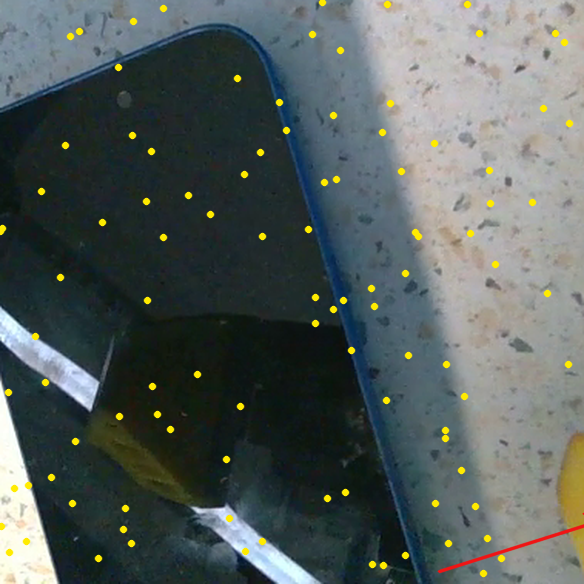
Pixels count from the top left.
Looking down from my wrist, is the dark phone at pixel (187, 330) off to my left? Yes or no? yes
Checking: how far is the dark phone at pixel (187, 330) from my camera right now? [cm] 11.4
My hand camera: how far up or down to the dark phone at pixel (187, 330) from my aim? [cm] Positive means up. 0.7
